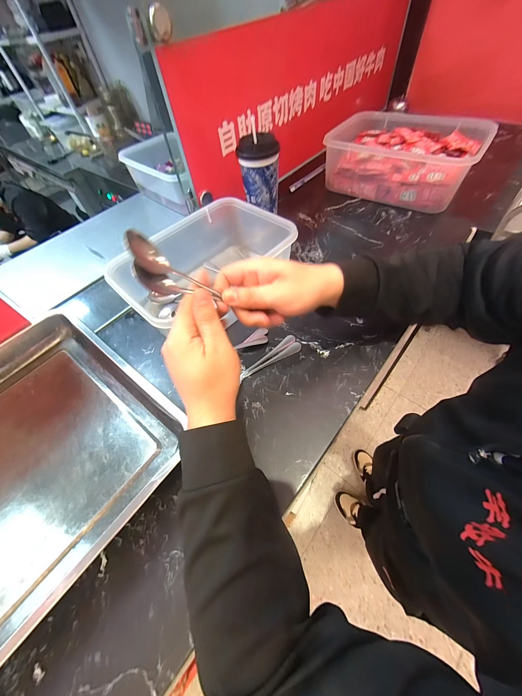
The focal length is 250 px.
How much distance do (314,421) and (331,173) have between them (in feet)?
2.19

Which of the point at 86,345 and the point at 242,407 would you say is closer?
the point at 242,407

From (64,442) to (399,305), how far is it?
1.699ft

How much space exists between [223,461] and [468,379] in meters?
1.73

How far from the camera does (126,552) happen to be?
0.955ft

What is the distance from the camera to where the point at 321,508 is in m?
1.19

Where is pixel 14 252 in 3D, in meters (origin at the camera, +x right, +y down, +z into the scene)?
(-1.754, -0.680, 1.815)

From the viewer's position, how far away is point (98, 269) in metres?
0.62

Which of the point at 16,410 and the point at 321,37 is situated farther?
the point at 321,37

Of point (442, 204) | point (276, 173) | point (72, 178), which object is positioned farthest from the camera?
point (72, 178)

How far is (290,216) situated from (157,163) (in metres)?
0.47

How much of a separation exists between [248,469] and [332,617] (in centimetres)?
13.6

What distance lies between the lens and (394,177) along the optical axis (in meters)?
0.62

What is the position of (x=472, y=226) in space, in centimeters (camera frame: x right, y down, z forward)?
(47.6, -27.3, 57.3)

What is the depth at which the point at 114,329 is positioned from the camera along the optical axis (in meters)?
0.49

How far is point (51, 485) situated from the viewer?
0.34 meters

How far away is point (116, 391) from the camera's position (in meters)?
0.41

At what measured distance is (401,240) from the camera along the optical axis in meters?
0.56

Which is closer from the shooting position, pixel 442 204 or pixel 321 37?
pixel 442 204

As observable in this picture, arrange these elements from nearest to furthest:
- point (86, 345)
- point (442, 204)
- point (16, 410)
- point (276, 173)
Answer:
point (16, 410), point (86, 345), point (276, 173), point (442, 204)

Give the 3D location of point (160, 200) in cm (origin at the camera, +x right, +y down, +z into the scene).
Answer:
(-29.9, -43.7, 75.7)

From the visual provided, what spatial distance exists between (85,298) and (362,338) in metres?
0.56

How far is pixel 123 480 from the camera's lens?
1.093 feet
